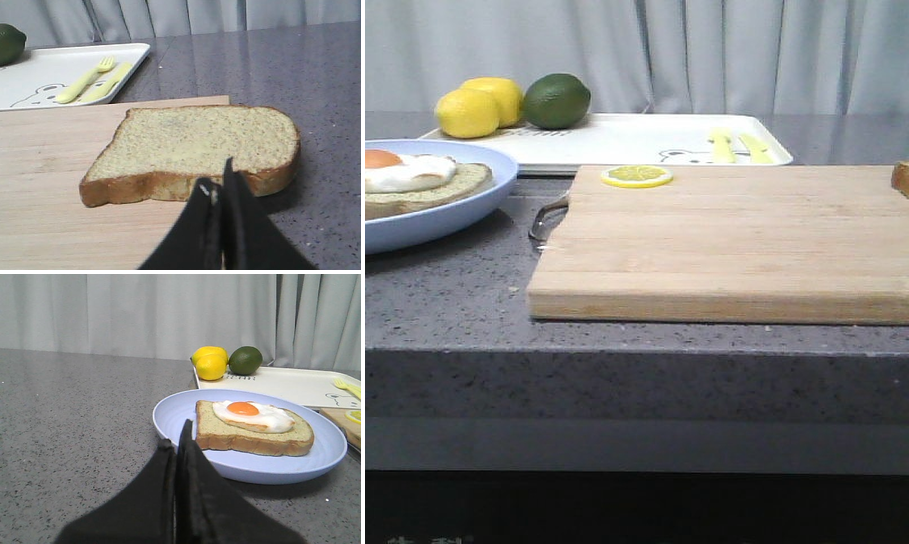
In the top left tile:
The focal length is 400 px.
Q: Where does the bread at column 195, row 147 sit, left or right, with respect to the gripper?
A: left
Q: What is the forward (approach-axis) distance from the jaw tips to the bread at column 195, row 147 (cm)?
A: 14.9
